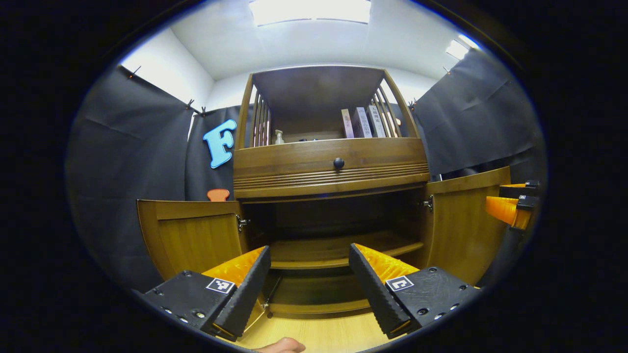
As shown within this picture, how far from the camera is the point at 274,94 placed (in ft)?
2.15

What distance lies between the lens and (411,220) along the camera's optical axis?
0.43 metres

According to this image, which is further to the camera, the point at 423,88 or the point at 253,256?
the point at 423,88

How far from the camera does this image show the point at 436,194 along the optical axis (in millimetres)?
316

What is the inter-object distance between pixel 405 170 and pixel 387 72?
0.56 metres

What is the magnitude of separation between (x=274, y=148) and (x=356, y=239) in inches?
17.90

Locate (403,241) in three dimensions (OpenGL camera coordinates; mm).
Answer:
(290, -230, -402)

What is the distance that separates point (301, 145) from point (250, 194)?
185mm

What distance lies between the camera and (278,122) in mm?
795

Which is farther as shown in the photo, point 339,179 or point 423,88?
point 423,88

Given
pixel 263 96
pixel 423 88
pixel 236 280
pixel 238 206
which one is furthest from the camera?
pixel 423 88

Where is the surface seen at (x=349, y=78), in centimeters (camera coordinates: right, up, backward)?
(17.1, 52.2, -57.7)

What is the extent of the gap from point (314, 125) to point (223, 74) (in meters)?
1.90

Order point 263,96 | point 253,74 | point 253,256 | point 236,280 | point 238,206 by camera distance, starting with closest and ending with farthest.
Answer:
point 236,280 < point 253,256 < point 238,206 < point 253,74 < point 263,96

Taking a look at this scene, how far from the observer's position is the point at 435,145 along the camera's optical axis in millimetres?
931

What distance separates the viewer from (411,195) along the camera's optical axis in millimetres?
443

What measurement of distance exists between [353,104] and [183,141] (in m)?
1.06

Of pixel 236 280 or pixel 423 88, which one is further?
pixel 423 88

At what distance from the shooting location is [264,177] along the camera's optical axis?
0.36 meters

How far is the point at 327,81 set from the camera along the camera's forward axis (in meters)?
0.60

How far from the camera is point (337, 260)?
35.7 centimetres

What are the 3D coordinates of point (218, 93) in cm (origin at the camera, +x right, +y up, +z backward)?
(-115.6, 117.4, -140.9)

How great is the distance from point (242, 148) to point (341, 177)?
0.28 m
